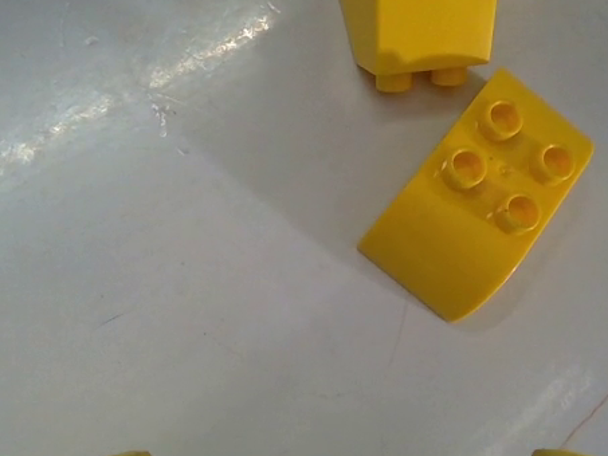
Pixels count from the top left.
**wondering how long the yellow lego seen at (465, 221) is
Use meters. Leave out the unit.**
0.058

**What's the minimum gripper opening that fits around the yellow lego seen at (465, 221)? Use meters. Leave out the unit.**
0.031

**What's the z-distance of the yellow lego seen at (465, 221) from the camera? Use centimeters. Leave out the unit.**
12.0

